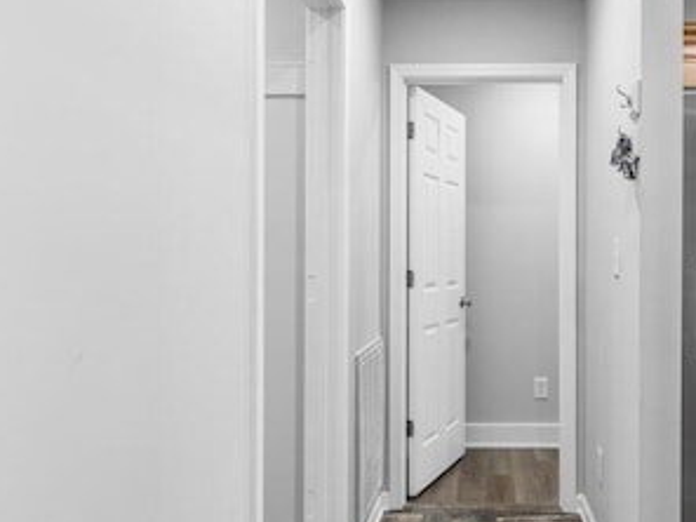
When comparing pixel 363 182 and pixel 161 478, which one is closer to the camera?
pixel 161 478

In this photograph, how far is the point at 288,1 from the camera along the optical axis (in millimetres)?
3226

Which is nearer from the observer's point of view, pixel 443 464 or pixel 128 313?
pixel 128 313

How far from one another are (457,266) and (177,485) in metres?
3.53

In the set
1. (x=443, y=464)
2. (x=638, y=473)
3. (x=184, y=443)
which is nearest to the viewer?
(x=184, y=443)

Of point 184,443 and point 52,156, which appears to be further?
point 184,443

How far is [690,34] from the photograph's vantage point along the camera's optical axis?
3344 millimetres

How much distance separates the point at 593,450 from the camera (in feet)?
11.6

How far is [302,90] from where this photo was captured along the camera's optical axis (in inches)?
123

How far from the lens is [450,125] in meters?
4.55

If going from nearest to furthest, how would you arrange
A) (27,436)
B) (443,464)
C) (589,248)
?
1. (27,436)
2. (589,248)
3. (443,464)

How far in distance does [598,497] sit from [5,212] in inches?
120

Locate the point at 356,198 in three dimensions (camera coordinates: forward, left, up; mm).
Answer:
(3254, -44, 250)

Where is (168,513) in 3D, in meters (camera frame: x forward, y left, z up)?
(1.33, 0.28, -0.40)

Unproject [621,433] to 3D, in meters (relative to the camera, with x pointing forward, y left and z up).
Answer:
(2.78, -0.99, -0.62)

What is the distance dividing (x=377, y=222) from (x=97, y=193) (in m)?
2.76

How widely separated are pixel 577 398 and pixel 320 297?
1.69 metres

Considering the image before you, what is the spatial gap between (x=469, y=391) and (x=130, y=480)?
427 cm

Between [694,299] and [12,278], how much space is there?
252 cm

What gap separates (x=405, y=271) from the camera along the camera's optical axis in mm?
4052

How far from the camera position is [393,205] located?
13.0ft

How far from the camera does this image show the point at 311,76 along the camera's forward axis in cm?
294

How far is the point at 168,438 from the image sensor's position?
1.33 meters
